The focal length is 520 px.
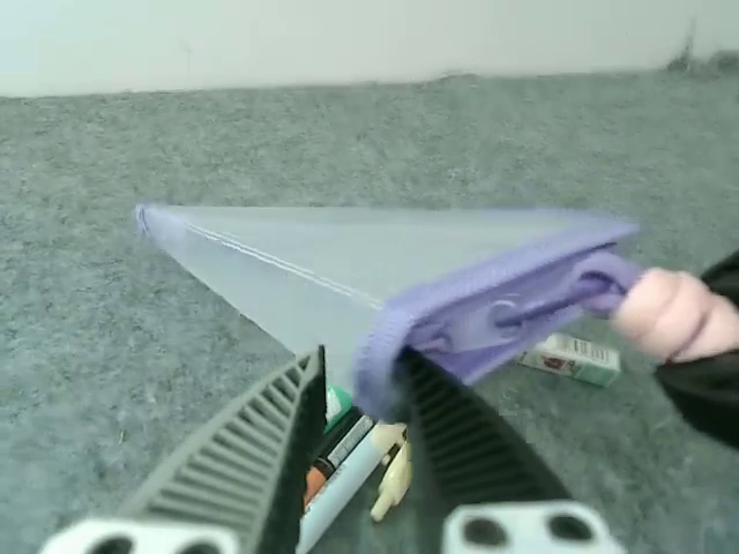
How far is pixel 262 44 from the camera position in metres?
0.43

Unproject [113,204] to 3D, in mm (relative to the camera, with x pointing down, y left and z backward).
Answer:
(-45, 157, -323)

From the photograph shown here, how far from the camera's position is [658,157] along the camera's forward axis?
44.8cm

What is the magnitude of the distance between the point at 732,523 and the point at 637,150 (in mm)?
318

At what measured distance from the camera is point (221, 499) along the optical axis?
82 millimetres

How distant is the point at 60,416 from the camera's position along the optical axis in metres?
0.23

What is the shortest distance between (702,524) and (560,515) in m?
0.21

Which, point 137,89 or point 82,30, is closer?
point 82,30

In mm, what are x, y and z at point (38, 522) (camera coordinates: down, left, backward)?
(93, 126, -199)

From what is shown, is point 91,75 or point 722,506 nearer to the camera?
point 722,506

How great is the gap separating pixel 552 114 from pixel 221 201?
0.31 metres

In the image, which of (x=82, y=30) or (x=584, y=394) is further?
(x=82, y=30)

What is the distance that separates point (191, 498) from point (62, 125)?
14.80 inches

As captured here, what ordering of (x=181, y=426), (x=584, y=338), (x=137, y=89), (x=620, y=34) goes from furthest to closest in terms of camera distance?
(x=620, y=34), (x=137, y=89), (x=584, y=338), (x=181, y=426)

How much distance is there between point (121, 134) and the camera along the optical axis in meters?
0.37

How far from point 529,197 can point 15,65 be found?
0.39 meters

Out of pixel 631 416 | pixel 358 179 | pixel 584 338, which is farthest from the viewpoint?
pixel 358 179

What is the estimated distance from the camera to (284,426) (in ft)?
0.33

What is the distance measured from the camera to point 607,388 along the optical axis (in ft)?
0.91

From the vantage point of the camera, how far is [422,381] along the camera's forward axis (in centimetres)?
11.5

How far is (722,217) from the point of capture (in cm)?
39.8

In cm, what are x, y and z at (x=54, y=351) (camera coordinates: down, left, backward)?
(3.5, 14.9, -24.9)

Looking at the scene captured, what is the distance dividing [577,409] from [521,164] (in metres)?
0.22
